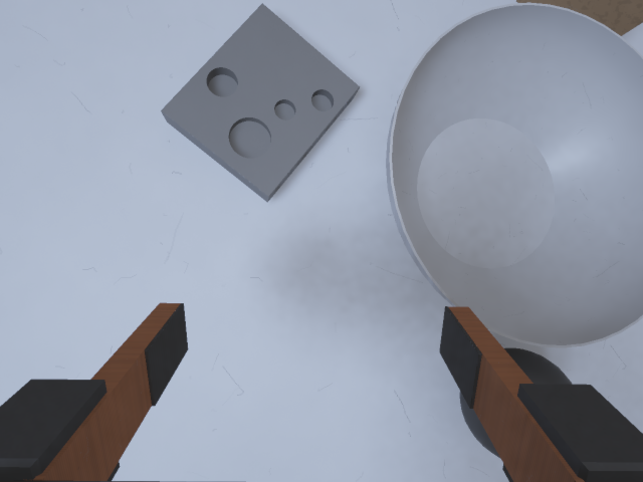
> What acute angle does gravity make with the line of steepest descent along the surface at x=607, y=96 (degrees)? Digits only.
30
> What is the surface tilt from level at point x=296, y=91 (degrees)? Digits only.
0
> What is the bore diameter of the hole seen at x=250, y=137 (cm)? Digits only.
2.6
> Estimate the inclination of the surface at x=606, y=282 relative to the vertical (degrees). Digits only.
33
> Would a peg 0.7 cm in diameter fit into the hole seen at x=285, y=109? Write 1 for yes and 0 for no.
1
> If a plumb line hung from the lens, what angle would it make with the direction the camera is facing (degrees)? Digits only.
11
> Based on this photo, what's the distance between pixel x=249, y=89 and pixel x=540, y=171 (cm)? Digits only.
21.7
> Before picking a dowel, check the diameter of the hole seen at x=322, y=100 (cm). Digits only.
1.5
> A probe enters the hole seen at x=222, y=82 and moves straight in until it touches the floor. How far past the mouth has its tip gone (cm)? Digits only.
0.9
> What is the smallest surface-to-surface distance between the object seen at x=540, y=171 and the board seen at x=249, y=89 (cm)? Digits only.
3.8
